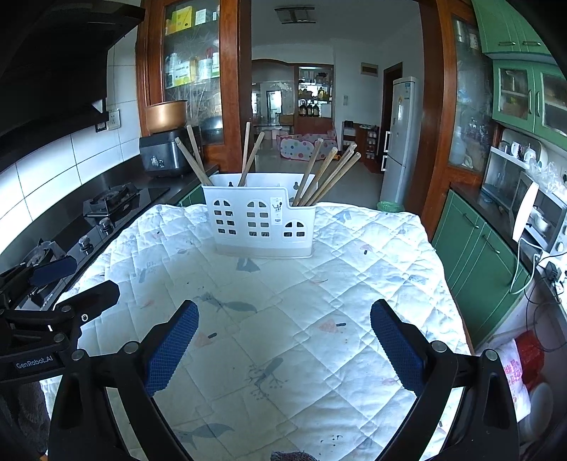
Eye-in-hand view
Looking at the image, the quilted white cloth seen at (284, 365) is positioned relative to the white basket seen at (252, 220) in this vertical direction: down.
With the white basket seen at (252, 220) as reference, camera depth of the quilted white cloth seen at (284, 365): closer.
